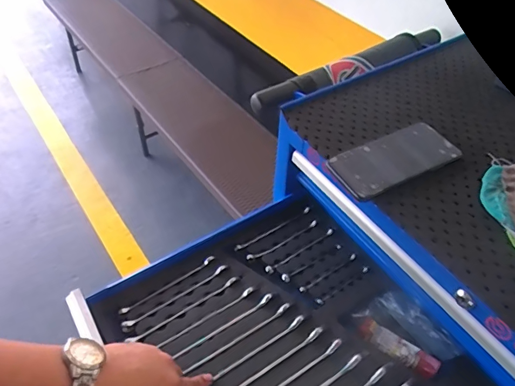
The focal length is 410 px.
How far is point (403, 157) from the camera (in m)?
0.517
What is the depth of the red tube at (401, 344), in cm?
53.4
